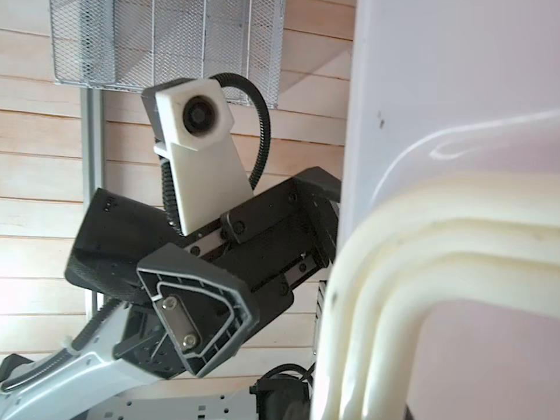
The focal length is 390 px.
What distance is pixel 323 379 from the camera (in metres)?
0.077

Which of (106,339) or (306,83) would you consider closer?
(106,339)

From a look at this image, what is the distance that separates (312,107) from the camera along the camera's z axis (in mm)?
745

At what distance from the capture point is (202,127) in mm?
230

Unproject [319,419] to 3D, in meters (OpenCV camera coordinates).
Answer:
(0.008, 0.038, 0.076)

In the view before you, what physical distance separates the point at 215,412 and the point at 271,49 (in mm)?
493

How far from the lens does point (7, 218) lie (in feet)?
2.479

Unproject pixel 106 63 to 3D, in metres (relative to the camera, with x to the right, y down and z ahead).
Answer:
(-0.258, -0.212, 0.642)

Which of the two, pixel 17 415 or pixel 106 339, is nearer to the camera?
pixel 106 339

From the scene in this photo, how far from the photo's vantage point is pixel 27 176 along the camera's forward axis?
0.741m

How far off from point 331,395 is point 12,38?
2.614ft

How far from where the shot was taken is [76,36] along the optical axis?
60.7 cm

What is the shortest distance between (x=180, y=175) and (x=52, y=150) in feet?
1.952

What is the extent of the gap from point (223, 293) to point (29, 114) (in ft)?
2.257

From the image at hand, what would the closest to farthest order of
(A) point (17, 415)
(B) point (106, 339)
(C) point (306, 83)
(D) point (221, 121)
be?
1. (D) point (221, 121)
2. (B) point (106, 339)
3. (A) point (17, 415)
4. (C) point (306, 83)

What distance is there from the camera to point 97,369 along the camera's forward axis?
36.9 cm

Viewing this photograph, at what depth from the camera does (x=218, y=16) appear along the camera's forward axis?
0.643 meters

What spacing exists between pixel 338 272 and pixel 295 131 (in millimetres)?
694

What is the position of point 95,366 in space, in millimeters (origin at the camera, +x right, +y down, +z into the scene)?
(-155, 127, 369)

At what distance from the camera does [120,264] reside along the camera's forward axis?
292 mm

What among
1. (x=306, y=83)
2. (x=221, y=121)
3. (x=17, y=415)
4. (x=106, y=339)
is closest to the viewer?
(x=221, y=121)

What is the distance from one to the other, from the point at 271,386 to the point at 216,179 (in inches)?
13.82
